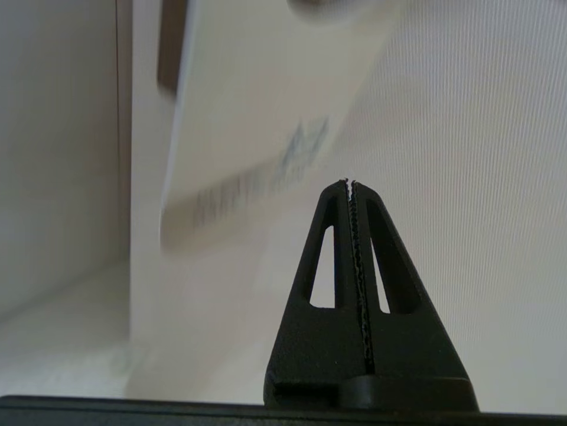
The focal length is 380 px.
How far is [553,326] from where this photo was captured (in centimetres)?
19.3

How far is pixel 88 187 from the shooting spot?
2.572 ft

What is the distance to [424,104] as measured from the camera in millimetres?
172

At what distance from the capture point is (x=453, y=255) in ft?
0.672

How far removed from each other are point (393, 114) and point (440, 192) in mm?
47

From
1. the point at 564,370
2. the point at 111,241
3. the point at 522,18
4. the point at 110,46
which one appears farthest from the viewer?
the point at 111,241

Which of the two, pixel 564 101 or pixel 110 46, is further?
pixel 110 46

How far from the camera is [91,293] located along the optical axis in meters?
0.977

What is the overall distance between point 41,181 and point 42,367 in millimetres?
439

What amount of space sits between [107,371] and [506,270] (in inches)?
36.04

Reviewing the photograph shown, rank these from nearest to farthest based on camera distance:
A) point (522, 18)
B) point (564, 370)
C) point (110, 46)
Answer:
1. point (522, 18)
2. point (564, 370)
3. point (110, 46)

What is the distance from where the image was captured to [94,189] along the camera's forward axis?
2.623 ft

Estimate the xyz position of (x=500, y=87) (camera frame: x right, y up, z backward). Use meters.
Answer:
(0.092, 0.053, -0.153)

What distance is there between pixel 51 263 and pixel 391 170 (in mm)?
896

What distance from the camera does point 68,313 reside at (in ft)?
3.066

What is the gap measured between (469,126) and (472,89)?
0.053 feet

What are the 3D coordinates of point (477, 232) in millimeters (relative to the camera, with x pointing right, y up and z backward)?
(100, -10, -188)

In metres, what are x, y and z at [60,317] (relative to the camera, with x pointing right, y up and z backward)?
(-0.524, -0.246, -0.923)

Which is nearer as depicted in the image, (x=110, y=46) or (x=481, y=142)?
(x=481, y=142)

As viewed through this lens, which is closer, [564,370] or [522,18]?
[522,18]

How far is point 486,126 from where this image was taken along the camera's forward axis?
0.528 ft

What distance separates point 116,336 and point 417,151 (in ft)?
3.061

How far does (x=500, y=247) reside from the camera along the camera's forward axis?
18.5 centimetres
